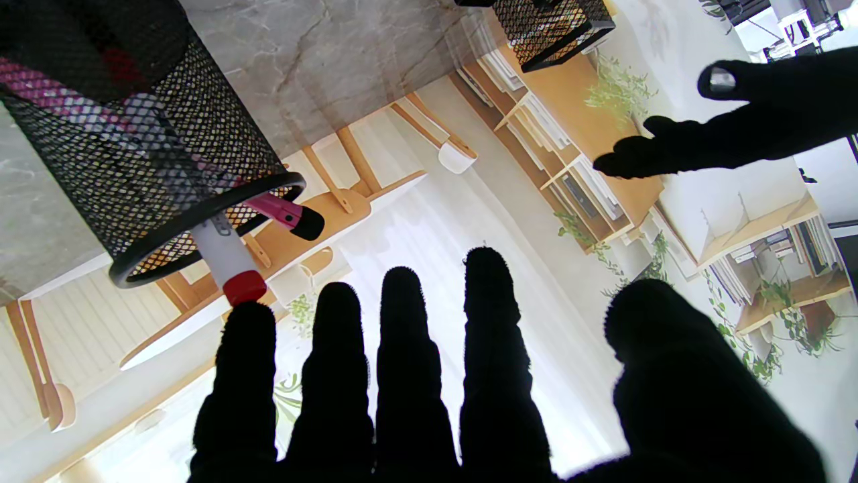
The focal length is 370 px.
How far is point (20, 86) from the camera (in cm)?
13.5
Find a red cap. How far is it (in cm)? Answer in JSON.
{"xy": [245, 287], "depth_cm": 12.7}
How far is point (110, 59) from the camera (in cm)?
14.2
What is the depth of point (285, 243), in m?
0.44
